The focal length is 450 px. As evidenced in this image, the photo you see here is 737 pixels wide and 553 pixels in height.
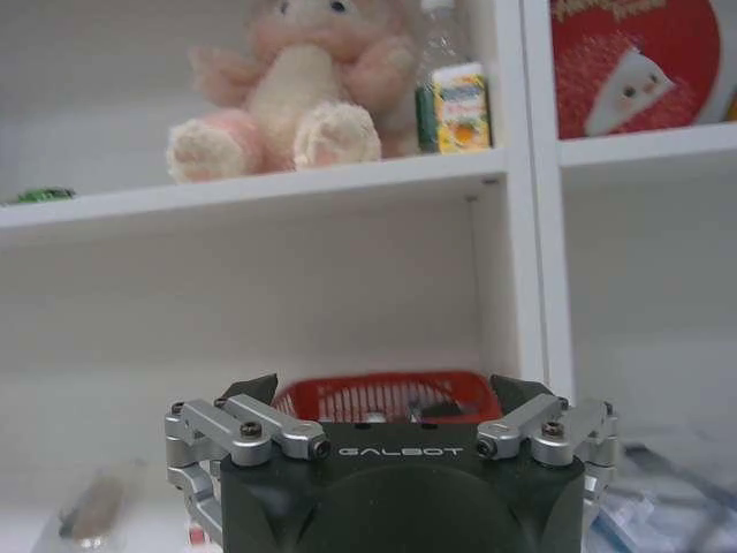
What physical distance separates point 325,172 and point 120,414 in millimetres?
519

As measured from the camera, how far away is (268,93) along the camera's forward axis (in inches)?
18.03

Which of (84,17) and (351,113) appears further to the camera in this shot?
(84,17)

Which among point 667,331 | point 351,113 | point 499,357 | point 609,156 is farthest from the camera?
point 667,331

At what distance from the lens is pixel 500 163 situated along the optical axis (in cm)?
33.4

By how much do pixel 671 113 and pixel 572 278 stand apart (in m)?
0.206

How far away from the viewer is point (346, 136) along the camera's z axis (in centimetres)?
36.7

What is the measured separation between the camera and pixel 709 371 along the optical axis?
0.553 metres

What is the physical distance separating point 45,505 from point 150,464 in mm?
123

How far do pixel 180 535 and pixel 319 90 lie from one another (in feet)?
1.582

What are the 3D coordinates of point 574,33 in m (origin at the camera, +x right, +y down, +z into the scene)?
(0.222, -0.260, 0.470)

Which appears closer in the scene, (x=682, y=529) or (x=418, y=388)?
(x=682, y=529)

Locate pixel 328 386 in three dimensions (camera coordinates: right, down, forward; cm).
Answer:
(-4.5, 13.9, 59.5)

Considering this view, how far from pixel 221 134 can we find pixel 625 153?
1.041 ft

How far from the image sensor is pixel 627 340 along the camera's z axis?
56.2 cm

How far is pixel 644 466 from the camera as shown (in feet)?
1.459

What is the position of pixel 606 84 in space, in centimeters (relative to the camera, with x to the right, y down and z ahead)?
(25.5, -20.6, 46.9)

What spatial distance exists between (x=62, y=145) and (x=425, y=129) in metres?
0.518

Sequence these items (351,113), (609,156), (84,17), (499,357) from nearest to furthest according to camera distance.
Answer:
(609,156)
(351,113)
(499,357)
(84,17)

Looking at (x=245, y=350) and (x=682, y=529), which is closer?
(x=682, y=529)

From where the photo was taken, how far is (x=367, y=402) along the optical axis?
1.939ft

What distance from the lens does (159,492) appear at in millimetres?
560

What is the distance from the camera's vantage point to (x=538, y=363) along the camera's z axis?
1.123 ft
